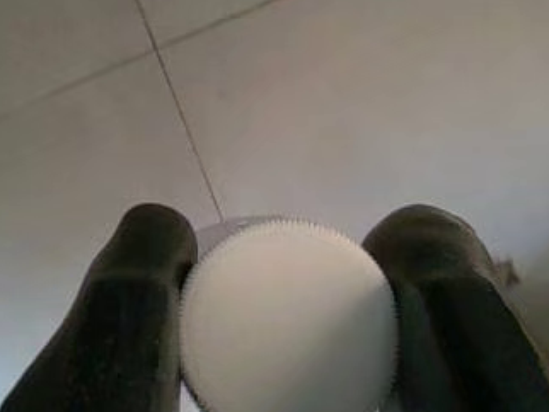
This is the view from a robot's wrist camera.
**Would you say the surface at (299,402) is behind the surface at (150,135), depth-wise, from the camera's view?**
No.

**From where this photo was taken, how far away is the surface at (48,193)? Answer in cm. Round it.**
62 cm.

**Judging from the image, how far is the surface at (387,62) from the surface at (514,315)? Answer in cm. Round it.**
52 cm.

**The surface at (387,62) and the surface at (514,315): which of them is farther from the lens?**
The surface at (387,62).

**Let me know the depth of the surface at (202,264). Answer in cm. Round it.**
8 cm.

